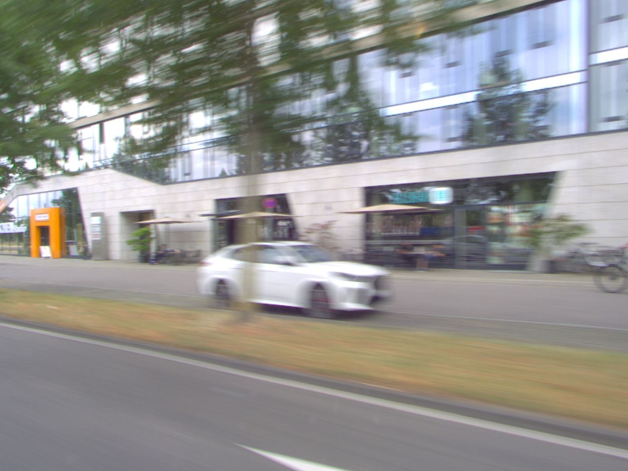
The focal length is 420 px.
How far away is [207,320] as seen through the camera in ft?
24.1

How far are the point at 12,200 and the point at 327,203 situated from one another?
34409 millimetres

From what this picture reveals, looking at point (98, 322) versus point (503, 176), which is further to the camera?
point (503, 176)

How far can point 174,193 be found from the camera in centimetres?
2749

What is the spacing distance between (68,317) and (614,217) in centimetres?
1701

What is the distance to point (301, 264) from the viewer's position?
28.8 feet

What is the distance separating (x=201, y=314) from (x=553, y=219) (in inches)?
539

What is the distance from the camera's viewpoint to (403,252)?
1837cm

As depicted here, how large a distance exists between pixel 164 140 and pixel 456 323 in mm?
6603

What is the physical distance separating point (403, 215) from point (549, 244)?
738 cm

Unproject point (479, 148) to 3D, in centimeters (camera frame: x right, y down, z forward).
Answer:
(693, -348, 1763)

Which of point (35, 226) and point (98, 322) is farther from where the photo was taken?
point (35, 226)

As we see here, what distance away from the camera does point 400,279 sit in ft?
50.4

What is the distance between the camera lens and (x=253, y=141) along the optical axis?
693 centimetres

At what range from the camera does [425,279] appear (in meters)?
15.0

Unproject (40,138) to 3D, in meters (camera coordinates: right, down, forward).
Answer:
(-7.33, -2.49, 11.36)

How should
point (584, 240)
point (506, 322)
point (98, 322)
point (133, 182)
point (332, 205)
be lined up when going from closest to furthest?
point (98, 322) → point (506, 322) → point (584, 240) → point (332, 205) → point (133, 182)

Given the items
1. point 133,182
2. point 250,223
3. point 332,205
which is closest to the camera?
point 250,223

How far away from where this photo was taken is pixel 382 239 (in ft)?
69.4

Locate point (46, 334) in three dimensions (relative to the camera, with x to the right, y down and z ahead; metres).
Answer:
(-4.67, 1.66, 7.35)

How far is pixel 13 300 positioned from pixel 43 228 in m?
30.6

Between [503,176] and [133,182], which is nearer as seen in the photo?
[503,176]

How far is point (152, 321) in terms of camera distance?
7.72 meters
